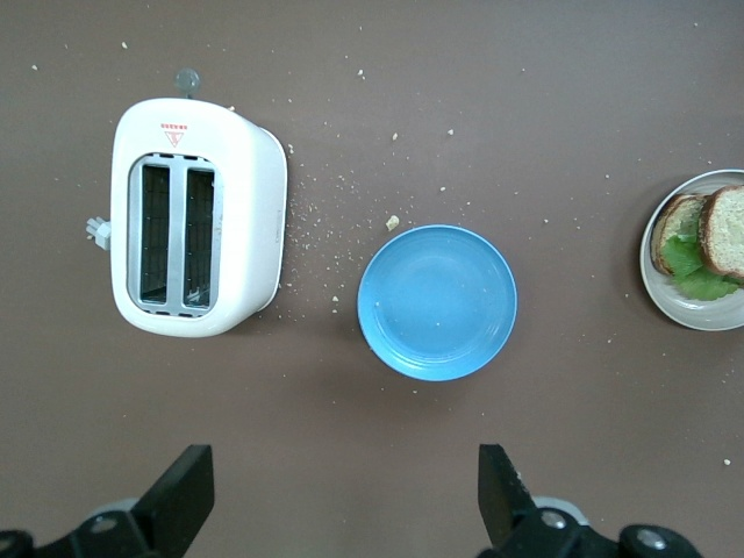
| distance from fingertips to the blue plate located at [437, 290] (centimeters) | 42 |
